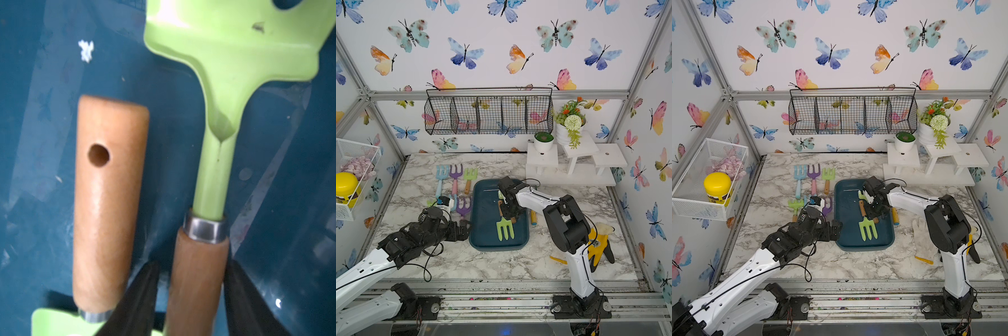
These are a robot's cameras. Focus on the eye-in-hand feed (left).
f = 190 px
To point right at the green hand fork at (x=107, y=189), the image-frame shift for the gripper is up.
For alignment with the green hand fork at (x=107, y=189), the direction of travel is left.
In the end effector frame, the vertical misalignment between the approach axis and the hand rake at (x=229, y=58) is 9.0 cm up.
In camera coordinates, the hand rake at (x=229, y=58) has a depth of 7.3 cm.
